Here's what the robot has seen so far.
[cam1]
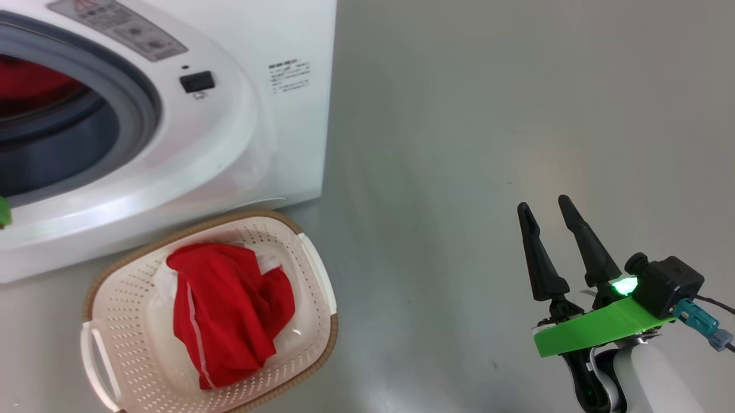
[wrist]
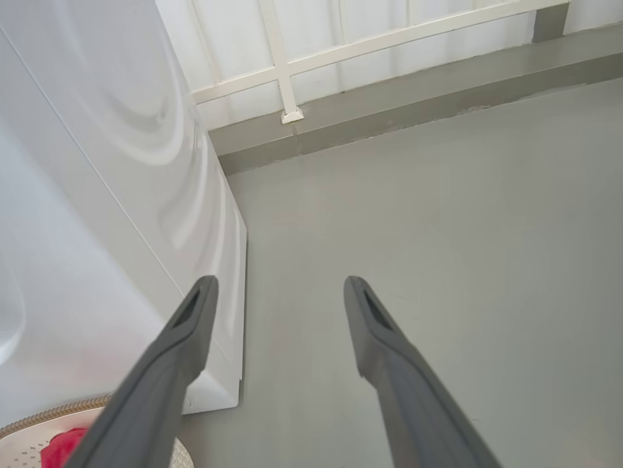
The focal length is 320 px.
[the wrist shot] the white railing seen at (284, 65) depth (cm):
93
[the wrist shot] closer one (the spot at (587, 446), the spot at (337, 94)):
spot at (587, 446)
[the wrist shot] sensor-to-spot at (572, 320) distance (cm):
48
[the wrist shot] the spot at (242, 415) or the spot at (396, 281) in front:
spot at (242, 415)
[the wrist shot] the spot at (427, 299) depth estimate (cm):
55
